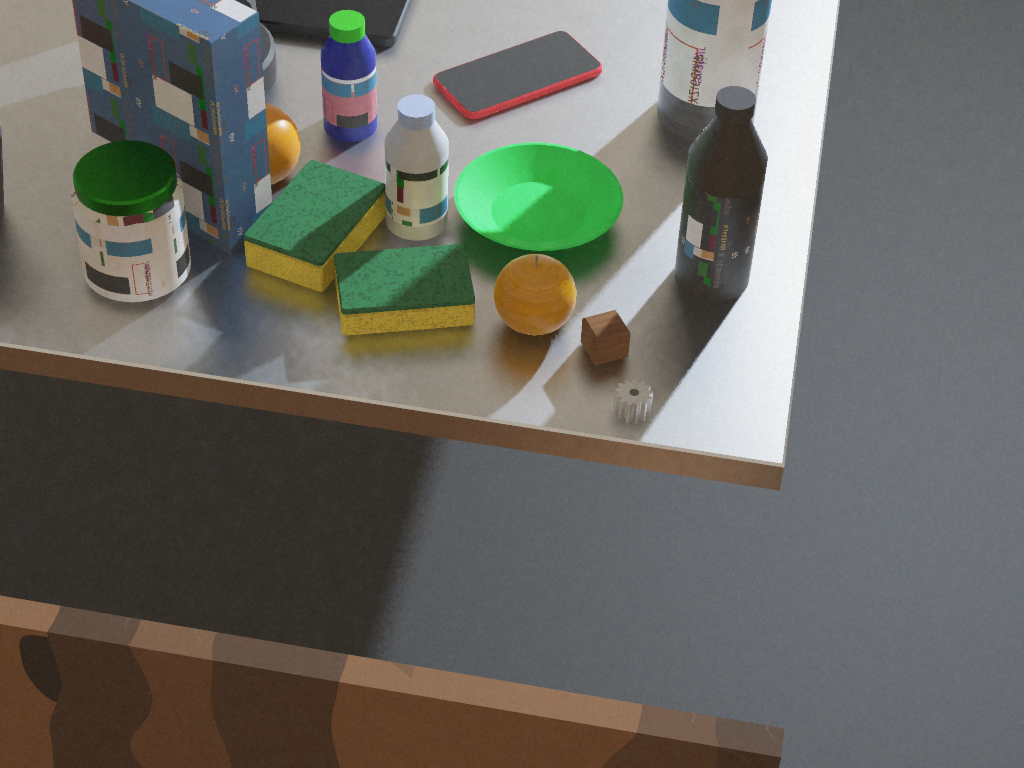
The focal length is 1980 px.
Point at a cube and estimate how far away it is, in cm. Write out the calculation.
Position in the image: (605, 337)
Opposite edges: (582, 343), (629, 331)
Apparent size = √((629 - 582)² + (343 - 331)²) = 49 px
Actual size ≈ 3.9 cm
Depth = focal length × actual size / apparent size = 1980 × 3.9 / 49 = 157.6 cm
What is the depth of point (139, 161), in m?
1.541
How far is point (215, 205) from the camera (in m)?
1.597
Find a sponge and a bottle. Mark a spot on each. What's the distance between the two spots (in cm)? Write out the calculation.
Sponge: at (404, 289), depth ≈ 155.8 cm
Bottle: at (416, 171), depth ≈ 159.3 cm
Gap across the image ≈ 9.7 cm
Depth gap = 159.3 - 155.8 = 3.5 cm
Straight-line distance = √(gap across the image² + depth gap²) = √(9.7² + 3.5²) = 10.3 cm
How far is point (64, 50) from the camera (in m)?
1.817
